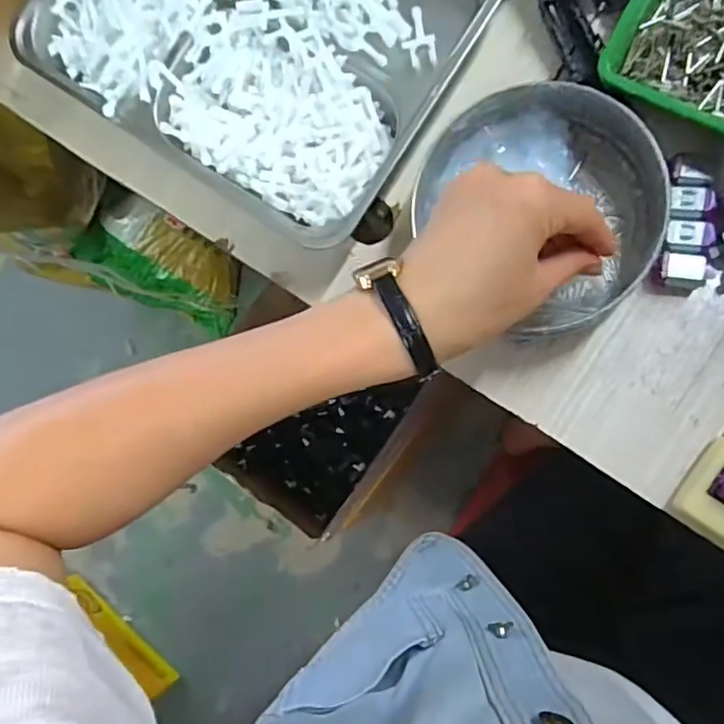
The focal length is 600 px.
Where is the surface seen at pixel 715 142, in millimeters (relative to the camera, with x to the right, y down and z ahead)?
(206, -125, 339)

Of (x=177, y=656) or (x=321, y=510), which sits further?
(x=177, y=656)

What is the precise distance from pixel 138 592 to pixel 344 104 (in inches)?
43.70

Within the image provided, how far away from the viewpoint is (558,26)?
1.239 feet

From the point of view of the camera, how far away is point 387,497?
1.10m

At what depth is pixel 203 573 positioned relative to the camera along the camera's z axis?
117.7 cm

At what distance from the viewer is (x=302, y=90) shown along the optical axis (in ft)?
1.27

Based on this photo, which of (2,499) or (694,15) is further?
(694,15)

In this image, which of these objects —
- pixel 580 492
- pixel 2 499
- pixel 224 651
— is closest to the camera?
pixel 2 499

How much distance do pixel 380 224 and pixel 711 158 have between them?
0.676 ft

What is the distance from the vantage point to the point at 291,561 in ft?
3.67

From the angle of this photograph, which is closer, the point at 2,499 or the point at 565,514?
the point at 2,499

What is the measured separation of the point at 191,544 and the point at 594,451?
1.02 meters

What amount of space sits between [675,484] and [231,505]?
3.195ft

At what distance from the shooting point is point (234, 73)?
409 millimetres

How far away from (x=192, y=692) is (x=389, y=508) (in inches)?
20.83

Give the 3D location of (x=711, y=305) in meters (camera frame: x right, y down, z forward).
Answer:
(0.210, -0.032, 0.339)

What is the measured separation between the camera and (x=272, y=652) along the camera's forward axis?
43.10 inches

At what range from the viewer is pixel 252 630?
1.12m

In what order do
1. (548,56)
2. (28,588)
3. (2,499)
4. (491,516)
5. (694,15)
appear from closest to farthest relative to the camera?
(28,588) < (2,499) < (694,15) < (548,56) < (491,516)

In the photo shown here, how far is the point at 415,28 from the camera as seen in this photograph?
411mm

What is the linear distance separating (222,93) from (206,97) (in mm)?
11

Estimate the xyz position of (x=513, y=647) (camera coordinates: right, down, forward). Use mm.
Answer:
(92, 173, 335)
